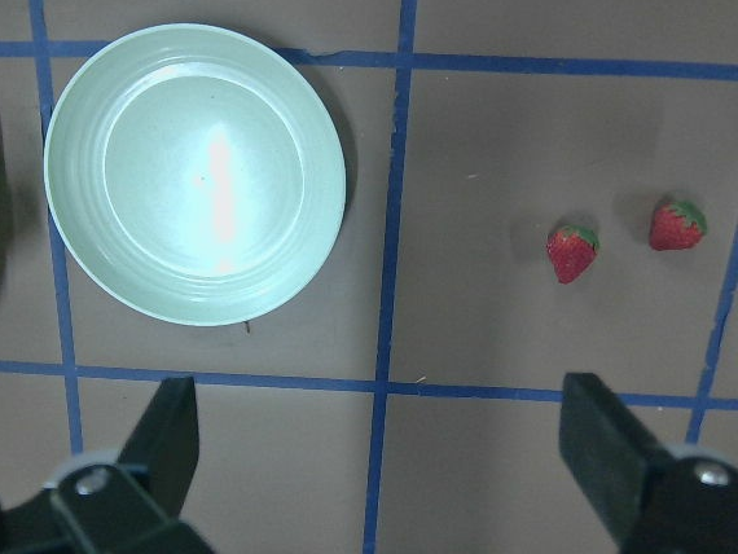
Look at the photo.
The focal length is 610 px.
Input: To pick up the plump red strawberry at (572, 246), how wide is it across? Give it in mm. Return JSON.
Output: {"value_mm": 33}
